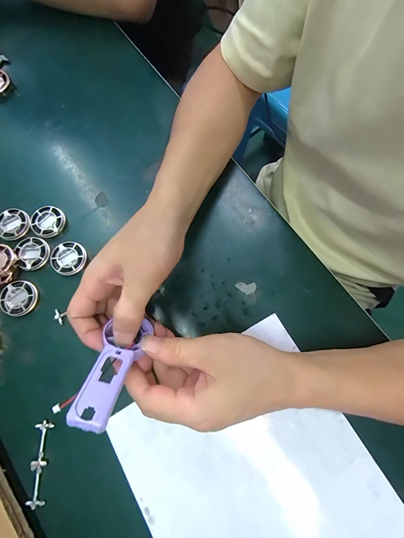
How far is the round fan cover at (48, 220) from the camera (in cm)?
31.7
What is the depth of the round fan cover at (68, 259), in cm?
30.7
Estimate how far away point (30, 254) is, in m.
0.302
